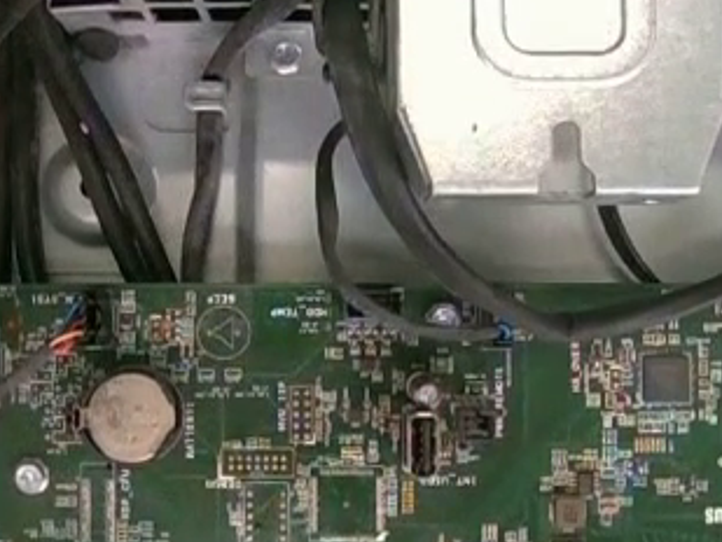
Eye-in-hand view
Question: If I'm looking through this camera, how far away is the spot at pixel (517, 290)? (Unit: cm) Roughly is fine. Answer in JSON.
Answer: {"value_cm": 22}

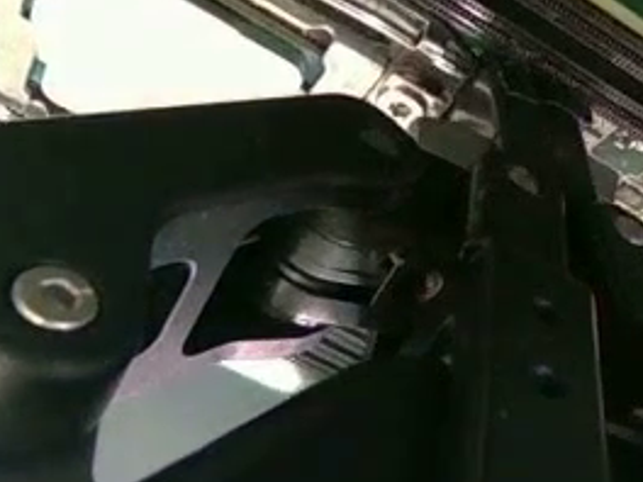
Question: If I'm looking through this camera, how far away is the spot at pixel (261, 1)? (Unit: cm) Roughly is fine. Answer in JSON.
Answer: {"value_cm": 15}

